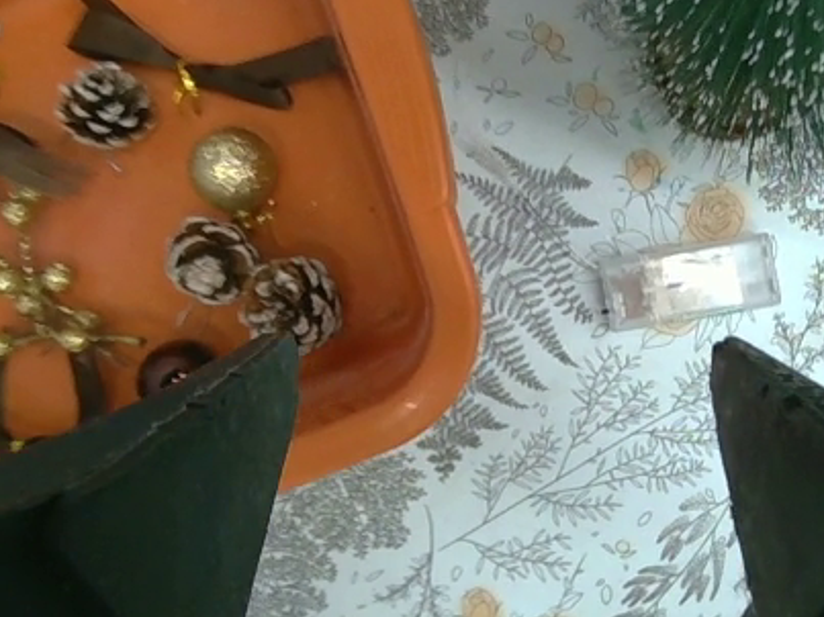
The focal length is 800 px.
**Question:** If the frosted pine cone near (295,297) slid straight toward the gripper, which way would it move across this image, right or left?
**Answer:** right

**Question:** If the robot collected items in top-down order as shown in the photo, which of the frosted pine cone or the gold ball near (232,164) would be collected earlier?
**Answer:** the gold ball

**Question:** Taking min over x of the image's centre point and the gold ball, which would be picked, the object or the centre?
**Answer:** the object

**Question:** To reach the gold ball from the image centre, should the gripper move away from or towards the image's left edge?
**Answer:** towards

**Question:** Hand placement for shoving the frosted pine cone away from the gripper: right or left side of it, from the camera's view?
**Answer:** right

